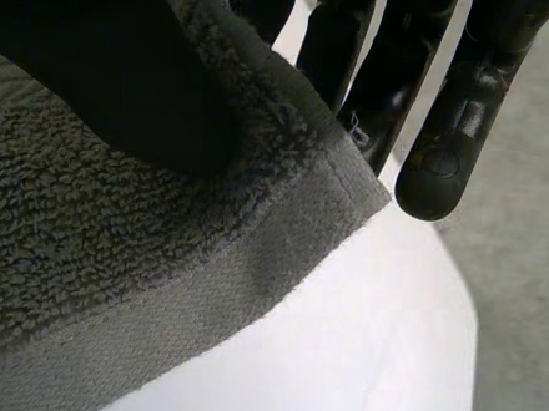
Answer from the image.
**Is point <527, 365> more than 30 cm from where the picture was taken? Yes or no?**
Yes.

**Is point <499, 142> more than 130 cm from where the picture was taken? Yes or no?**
No.

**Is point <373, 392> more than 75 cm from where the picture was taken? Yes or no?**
No.

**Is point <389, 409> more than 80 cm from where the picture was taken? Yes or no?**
No.

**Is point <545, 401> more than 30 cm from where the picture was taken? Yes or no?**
Yes.

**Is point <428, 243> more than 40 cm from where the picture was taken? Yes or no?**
Yes.

